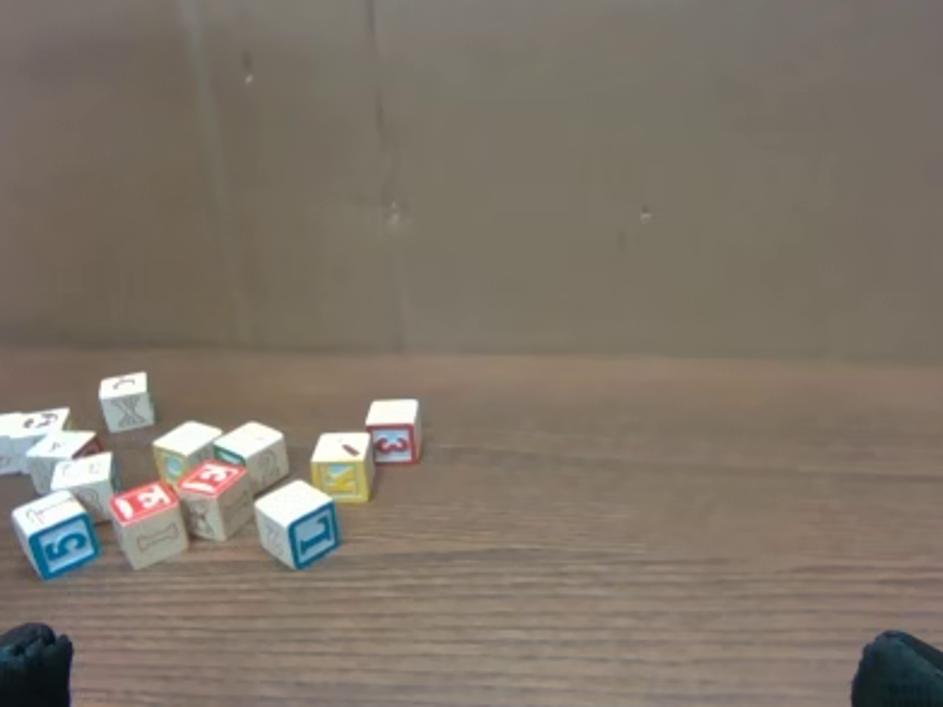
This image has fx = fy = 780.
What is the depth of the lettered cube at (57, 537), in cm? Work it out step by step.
True size ≈ 4.0 cm
Opposite edges: (41, 499), (71, 568)
Apparent size = √((71 - 41)² + (568 - 499)²) = 75 px
Distance = focal length × true size / apparent size = 780 × 4.0 / 75 = 41.6 cm
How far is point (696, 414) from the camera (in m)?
0.531
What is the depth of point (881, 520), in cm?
41.3
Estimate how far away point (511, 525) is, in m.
0.427
